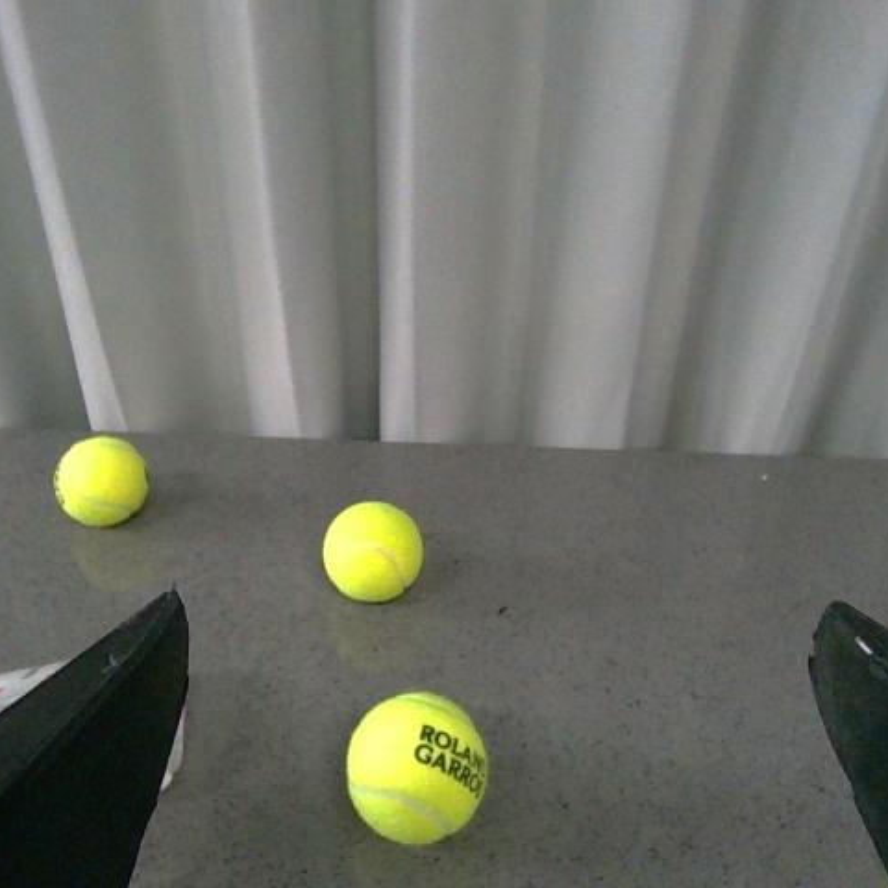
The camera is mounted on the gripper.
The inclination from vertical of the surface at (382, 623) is 90 degrees.
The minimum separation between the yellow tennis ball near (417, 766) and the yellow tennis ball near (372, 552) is 12.7 cm.
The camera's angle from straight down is 61 degrees.
